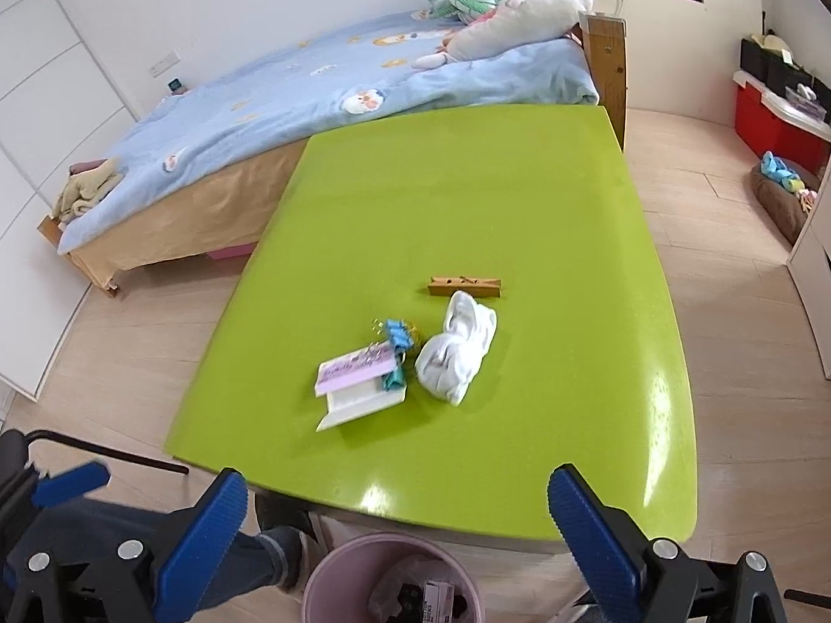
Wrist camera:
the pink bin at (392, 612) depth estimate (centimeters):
49.3
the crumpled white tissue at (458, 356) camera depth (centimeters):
23.6
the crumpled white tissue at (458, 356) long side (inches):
2.7
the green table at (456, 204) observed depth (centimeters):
36.4
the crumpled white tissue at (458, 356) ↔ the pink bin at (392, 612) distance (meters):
0.465
